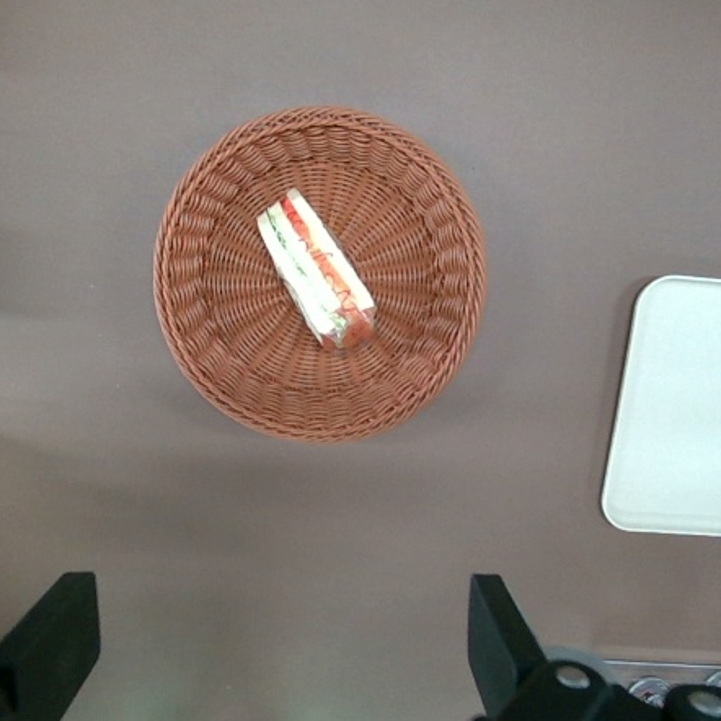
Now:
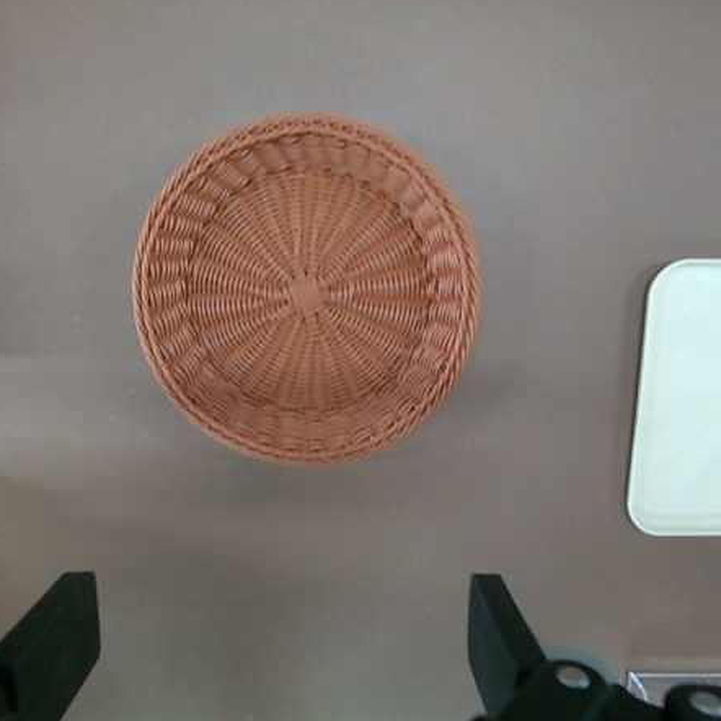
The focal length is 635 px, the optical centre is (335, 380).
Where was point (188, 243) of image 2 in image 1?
[209, 222]
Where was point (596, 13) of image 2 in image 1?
[608, 39]
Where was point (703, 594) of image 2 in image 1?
[664, 589]
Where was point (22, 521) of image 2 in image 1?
[19, 480]
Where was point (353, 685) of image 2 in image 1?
[331, 659]
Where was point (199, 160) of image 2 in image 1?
[229, 142]
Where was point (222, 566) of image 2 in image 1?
[214, 537]
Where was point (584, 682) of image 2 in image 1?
on the gripper
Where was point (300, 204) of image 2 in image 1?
[320, 193]
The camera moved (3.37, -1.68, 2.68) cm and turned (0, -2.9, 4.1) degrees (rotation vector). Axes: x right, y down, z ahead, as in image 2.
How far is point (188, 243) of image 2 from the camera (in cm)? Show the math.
In image 1: (209, 222)
Lens distortion: small
Without the rotation = (209, 222) rotated by (0, 2.9, -4.1) degrees = (231, 232)
Disparity in x = 231 - 188 = 43 px
Pixels from centre = 231 - 335 = -104 px
Depth = (focal length * move right - pixels from centre * move ahead) / disparity = (635 * 3.37 - (-104) * 2.68) / 43 = (2139.95 - (-278.72)) / 43 = 2418.67 / 43 = 56.2 cm
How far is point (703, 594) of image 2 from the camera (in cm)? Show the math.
In image 1: (664, 589)
Lens distortion: small
Without the rotation = (664, 589) rotated by (0, 2.9, -4.1) degrees = (721, 569)
Disparity in y = 569 - 594 = -25 px
Pixels from centre = 569 - 380 = 189 px
Depth = (focal length * move down - pixels from centre * move ahead) / disparity = (635 * (-1.68) - 189 * 2.68) / (-25) = (-1066.8 - 506.52) / (-25) = -1573.32 / (-25) = 62.9 cm
